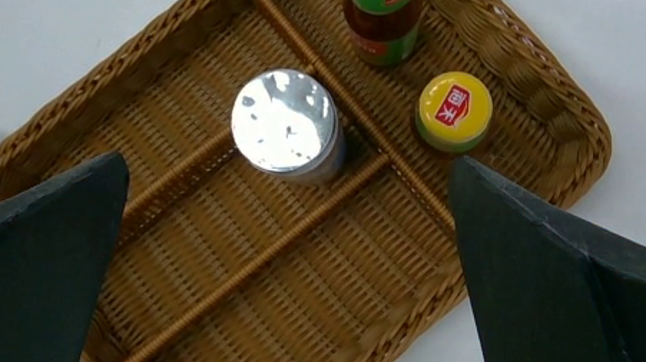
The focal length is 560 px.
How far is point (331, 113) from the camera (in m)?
0.30
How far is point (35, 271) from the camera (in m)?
0.10
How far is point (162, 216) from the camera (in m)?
0.45
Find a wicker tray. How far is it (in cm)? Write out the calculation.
Pixel: (523, 65)
Opposite edges: (147, 25), (411, 344)
Span in the image = √((411 − 147)² + (344 − 25)²) = 414 px
Real span ≈ 29.1 cm
Depth = focal length × real span / span in the image = 560 × 29.1 / 414 = 39.4 cm
